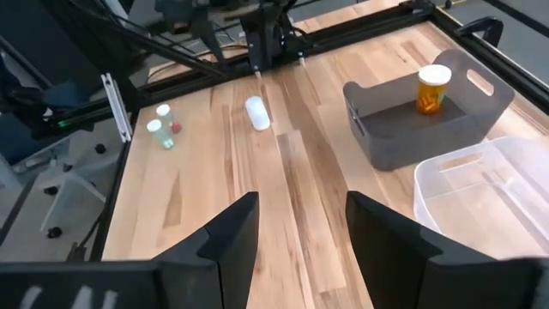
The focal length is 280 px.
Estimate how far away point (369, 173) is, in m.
0.427
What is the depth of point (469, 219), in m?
0.352
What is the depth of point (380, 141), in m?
0.362
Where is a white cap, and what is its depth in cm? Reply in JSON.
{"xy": [435, 73], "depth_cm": 43.0}
